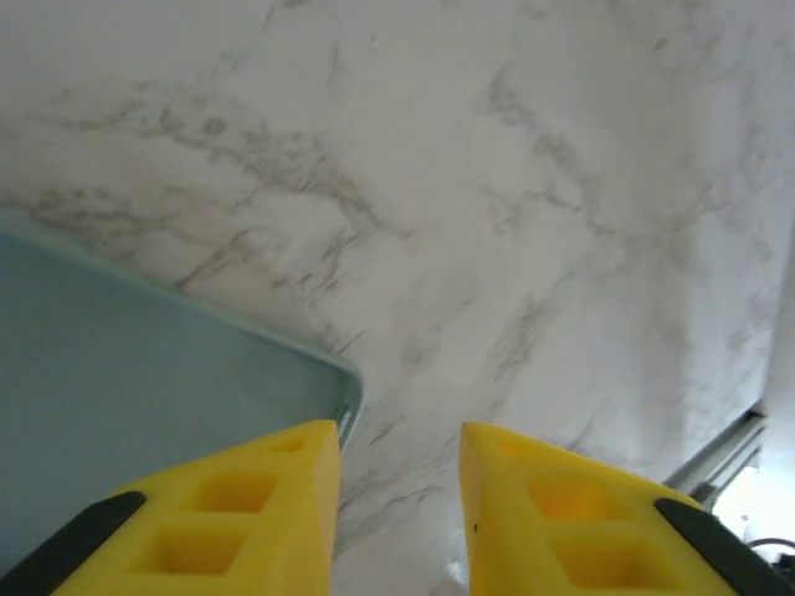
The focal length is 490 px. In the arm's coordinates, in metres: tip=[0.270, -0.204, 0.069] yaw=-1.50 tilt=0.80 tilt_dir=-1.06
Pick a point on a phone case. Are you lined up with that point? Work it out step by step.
Phone case: at (136, 384)
Where the gripper would land if lowered straight down: (264, 370)
Gap right in the image: about -0.033 m
Gap up in the image: about 0.004 m
Image right, in the arm's axes = (cos(yaw), sin(yaw)) = (cos(-1.50), sin(-1.50)) = (0.071, -0.997)
Image up, in the arm's axes = (-sin(yaw), cos(yaw)) = (0.997, 0.071)
Move = gap right * image right + gap up * image up = -0.033 * (0.071, -0.997) + 0.004 * (0.997, 0.071) = (0.002, 0.033) m
New position = tip + move = (0.270, -0.204) + (0.002, 0.033) = (0.272, -0.171) m
Length of the move = sqrt(0.002^2 + 0.033^2) = 0.033 m
Lined up (within 0.02 m)? 0.033 >= 0.02, so no
